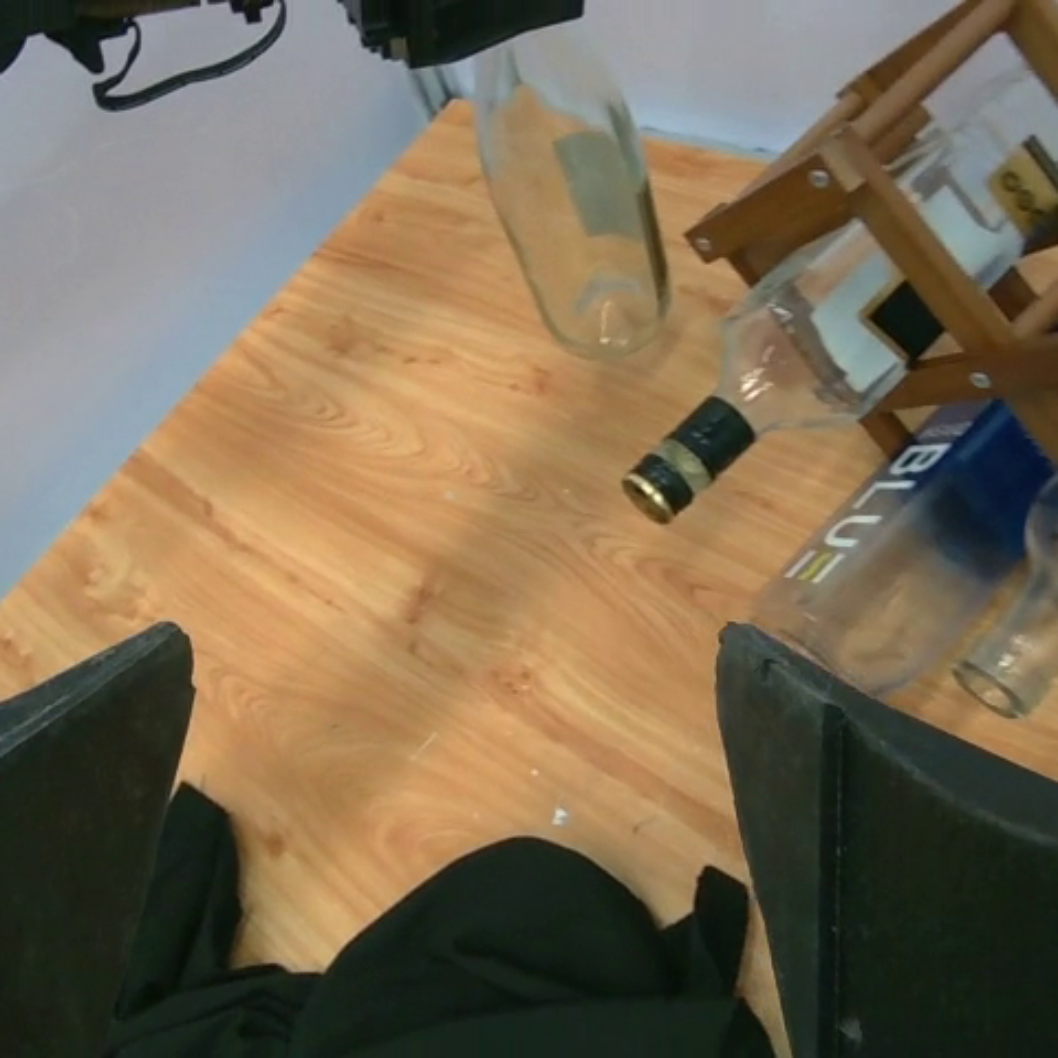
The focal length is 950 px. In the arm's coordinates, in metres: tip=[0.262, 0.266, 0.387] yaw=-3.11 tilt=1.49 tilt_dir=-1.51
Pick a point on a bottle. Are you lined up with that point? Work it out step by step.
Bottle: at (558, 142)
Where the gripper would land if lowered vertically: (722, 996)
Gap right in the picture: about -0.005 m
Gap up in the picture: about 0.341 m
Picture right, in the arm's axes = (cos(yaw), sin(yaw)) = (cos(-3.11), sin(-3.11)) = (-1.000, -0.032)
Picture up, in the arm's axes = (-sin(yaw), cos(yaw)) = (0.032, -1.000)
Move = gap right * picture right + gap up * picture up = -0.005 * (-1.000, -0.032) + 0.341 * (0.032, -1.000) = (0.016, -0.341) m
Target = tip + move = (0.262, 0.266) + (0.016, -0.341) = (0.278, -0.075) m
Distance to move = sqrt(0.016^2 + (-0.341)^2) = 0.341 m
Lined up (within 0.02 m)? 0.341 >= 0.02, so no
